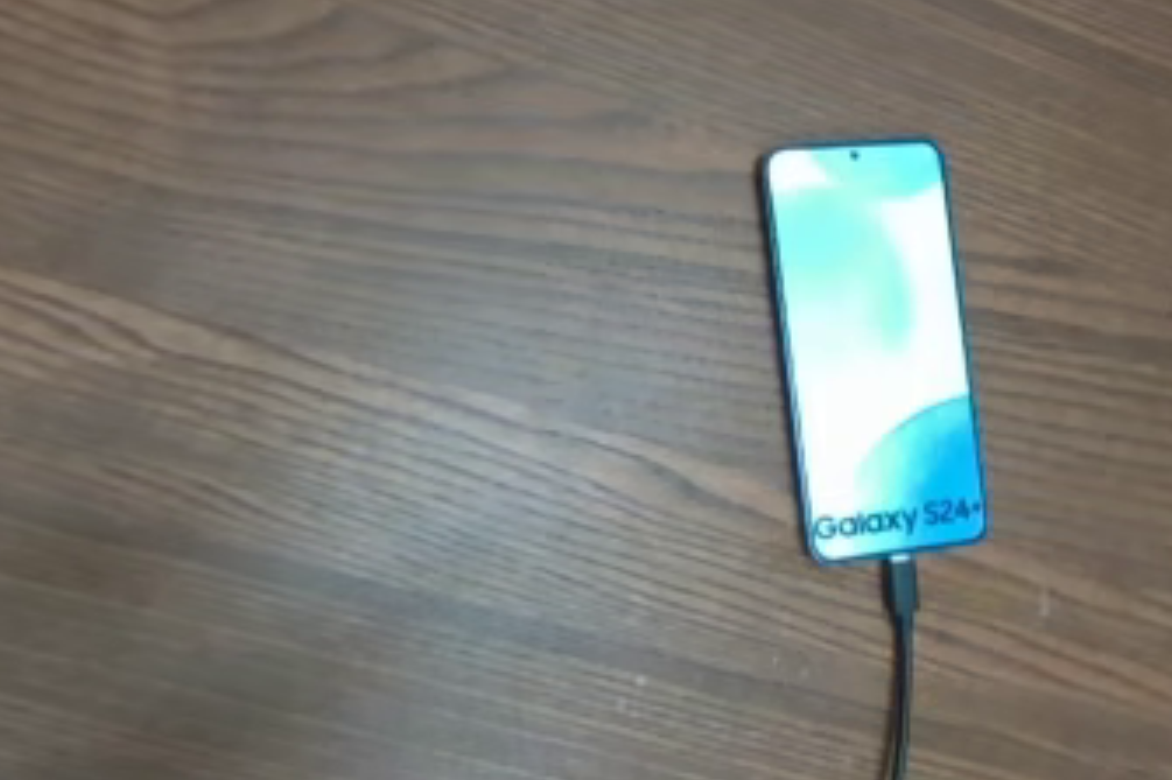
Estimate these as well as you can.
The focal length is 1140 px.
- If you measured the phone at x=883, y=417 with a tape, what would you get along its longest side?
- 16 cm
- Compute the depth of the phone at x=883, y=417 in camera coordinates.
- 43 cm
